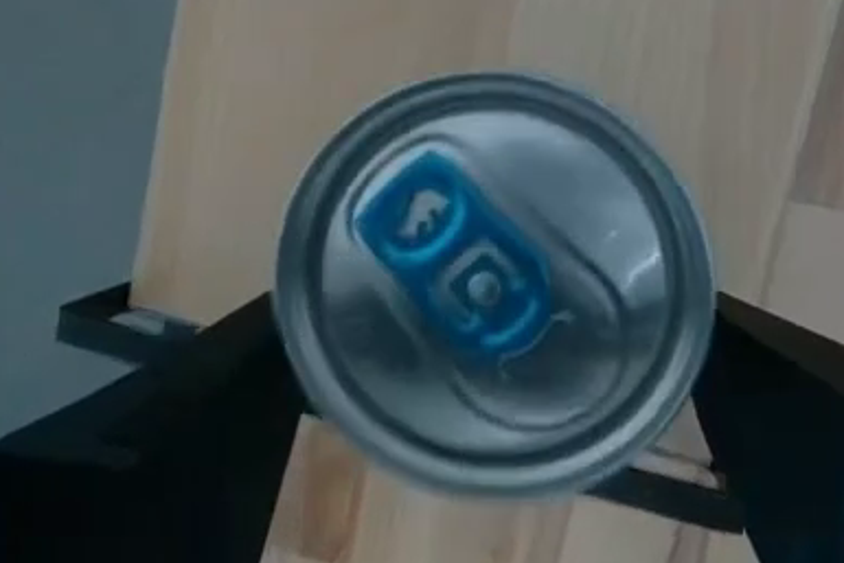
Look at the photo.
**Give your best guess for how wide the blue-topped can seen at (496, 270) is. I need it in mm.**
Somewhere near 53 mm.

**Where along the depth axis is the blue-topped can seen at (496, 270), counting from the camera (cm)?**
Around 8.5 cm.

